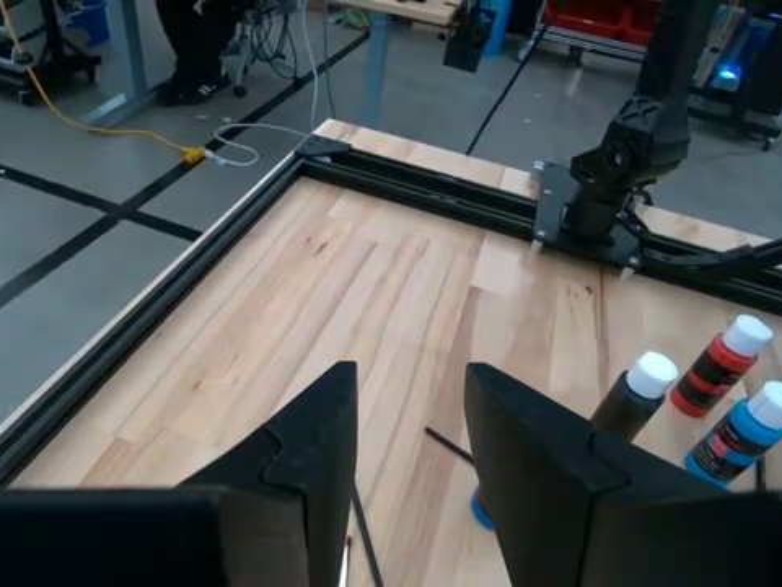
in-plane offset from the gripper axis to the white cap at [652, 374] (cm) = 18.7 to the right; 11.8 down
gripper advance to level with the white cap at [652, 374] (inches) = 9.0
